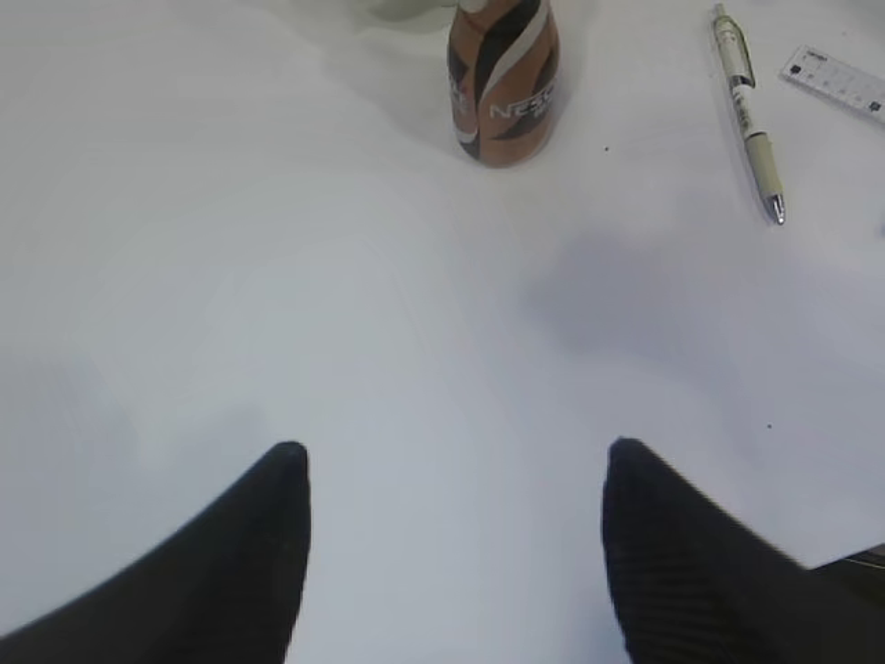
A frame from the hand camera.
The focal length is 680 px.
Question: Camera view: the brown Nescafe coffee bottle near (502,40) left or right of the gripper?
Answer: right

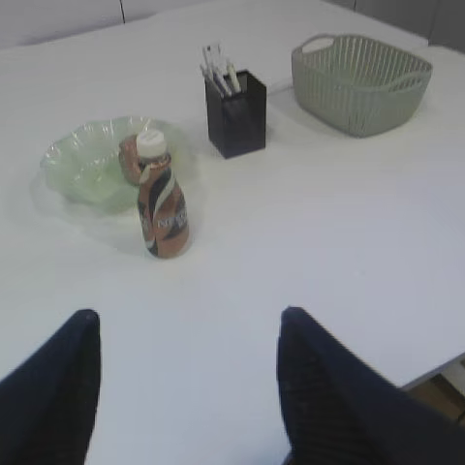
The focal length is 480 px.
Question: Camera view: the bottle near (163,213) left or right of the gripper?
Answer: left

